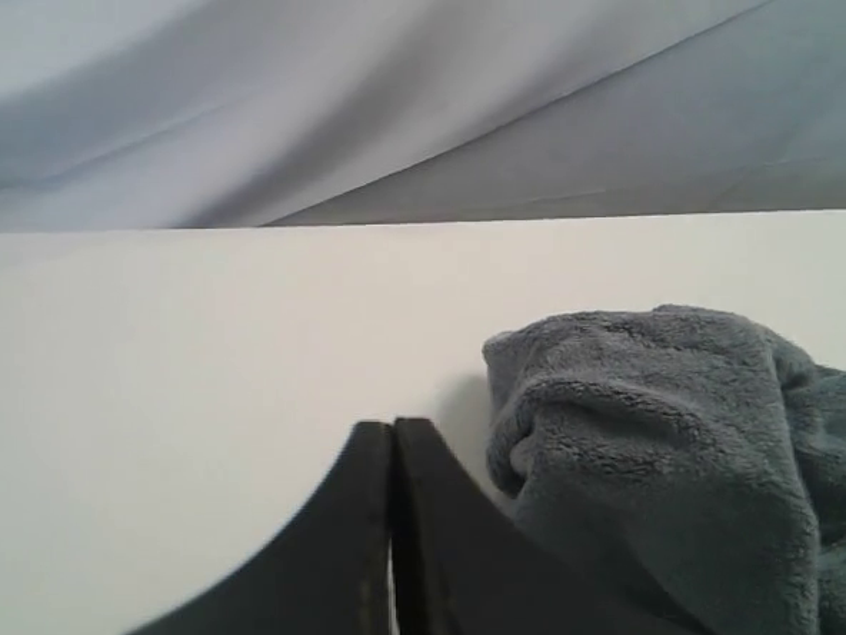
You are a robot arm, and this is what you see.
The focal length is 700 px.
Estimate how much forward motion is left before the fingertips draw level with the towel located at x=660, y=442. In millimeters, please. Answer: ~134 mm
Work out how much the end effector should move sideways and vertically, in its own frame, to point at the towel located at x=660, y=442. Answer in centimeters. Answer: 10.3 cm to the right, then 6.9 cm down
